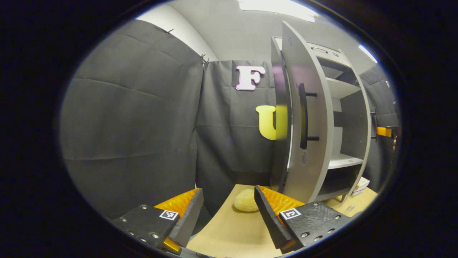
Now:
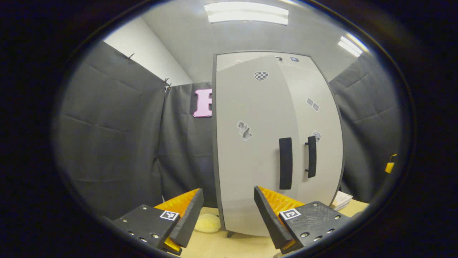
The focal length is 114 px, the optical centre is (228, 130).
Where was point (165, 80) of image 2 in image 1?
[202, 56]
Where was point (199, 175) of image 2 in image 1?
[240, 146]
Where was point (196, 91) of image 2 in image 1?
[237, 67]
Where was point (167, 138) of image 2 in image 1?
[207, 109]
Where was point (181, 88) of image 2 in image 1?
[221, 63]
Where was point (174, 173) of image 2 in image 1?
[213, 144]
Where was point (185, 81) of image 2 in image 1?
[214, 60]
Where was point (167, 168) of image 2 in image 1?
[205, 139]
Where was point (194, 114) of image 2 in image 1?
[237, 87]
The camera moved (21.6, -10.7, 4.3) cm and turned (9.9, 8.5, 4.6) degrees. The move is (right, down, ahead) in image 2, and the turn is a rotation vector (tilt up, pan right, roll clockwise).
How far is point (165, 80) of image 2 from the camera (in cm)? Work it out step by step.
Match in image 1: (202, 56)
Lens distortion: too large to triangulate
Depth by eye ≈ 112.7 cm
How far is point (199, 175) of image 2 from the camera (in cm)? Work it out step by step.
Match in image 1: (240, 146)
Lens distortion: too large to triangulate
Depth by eye ≈ 85.2 cm
